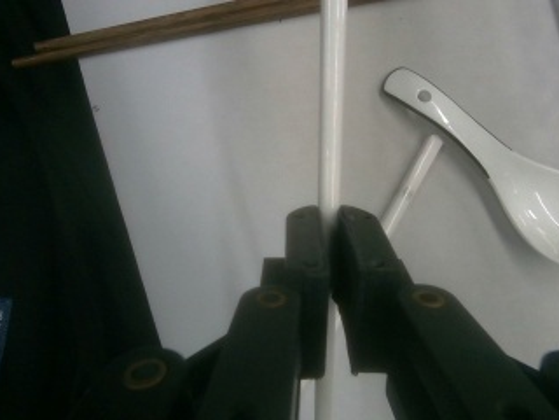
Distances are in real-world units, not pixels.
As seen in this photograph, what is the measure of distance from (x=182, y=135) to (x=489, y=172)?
146 millimetres

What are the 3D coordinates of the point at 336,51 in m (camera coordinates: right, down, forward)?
(0.014, -0.039, 0.093)

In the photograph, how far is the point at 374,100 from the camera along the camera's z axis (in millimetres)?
186

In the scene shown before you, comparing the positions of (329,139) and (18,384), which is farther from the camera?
(18,384)

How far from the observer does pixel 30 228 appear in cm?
20.3

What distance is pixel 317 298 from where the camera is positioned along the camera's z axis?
0.246 feet

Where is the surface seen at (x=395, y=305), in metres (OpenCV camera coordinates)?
(0.022, 0.018, 0.072)

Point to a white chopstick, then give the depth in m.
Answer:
[331,105], 0.094 m

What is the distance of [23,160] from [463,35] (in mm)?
237

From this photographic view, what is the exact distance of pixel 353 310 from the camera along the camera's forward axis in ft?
0.258

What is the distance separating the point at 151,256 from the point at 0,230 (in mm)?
86

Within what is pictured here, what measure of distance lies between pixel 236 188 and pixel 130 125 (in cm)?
5.7

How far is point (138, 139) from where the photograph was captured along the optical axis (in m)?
0.179

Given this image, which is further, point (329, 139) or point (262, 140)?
point (262, 140)

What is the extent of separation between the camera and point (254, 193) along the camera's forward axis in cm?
18.1

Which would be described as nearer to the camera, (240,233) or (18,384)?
(240,233)

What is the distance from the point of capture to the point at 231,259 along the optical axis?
0.180m

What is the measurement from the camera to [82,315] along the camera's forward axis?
0.697ft
